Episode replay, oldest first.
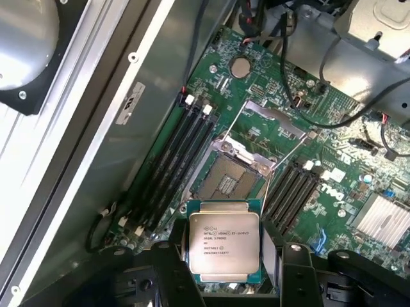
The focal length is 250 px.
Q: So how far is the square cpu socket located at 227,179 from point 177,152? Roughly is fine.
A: 6 cm
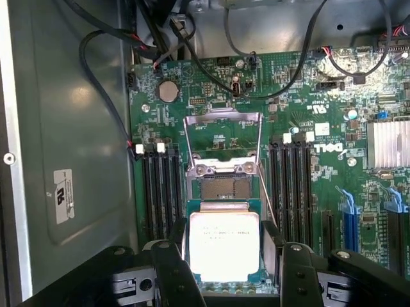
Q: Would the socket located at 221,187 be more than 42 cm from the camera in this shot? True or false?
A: false
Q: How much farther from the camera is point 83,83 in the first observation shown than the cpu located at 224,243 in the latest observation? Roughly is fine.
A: 16 cm
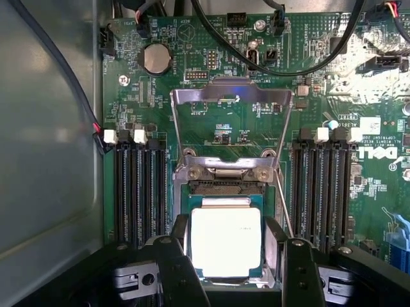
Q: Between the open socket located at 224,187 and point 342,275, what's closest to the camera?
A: point 342,275
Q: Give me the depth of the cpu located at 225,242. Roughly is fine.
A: 14 cm
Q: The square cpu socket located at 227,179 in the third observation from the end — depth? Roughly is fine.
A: 27 cm
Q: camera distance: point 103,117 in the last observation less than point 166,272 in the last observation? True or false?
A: false
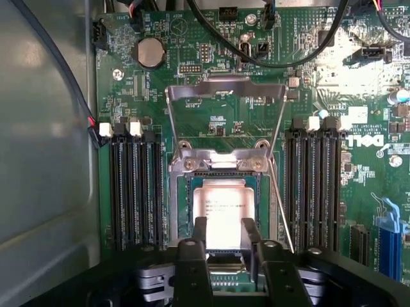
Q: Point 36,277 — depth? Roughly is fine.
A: 13 cm
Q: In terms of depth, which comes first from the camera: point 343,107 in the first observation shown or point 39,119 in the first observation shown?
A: point 343,107 in the first observation shown
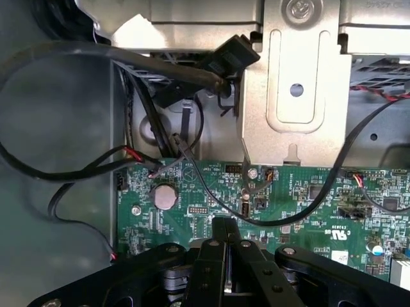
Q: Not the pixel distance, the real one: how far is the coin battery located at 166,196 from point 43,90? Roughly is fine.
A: 11 cm
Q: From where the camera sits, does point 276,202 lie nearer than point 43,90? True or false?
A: false
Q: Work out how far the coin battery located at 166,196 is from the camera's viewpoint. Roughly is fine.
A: 20 cm
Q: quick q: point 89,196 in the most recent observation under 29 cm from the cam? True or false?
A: true
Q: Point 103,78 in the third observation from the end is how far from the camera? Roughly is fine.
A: 18 cm
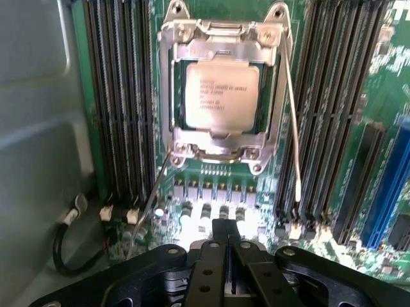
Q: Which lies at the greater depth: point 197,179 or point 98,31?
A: point 197,179
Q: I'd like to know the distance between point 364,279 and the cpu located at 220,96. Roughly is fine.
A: 11 cm
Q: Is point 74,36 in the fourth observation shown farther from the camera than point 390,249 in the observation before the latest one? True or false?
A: false
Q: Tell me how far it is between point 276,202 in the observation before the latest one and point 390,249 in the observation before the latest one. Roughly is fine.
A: 10 cm
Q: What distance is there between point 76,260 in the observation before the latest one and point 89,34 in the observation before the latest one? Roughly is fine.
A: 14 cm
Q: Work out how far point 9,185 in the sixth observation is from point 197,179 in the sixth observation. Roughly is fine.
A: 11 cm
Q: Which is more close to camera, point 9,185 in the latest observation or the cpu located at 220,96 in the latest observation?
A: point 9,185 in the latest observation
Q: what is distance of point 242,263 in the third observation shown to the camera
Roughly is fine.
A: 14 cm
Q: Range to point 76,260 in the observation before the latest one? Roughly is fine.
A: 16 cm
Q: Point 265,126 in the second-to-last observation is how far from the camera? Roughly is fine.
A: 12 cm
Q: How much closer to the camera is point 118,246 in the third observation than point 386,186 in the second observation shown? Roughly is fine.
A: 13 cm
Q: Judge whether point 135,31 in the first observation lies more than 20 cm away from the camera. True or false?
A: false
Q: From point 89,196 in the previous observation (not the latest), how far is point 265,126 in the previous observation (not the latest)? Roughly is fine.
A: 13 cm
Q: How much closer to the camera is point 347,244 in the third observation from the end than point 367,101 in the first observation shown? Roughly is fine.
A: 9 cm
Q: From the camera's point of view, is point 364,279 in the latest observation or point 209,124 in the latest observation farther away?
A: point 209,124 in the latest observation
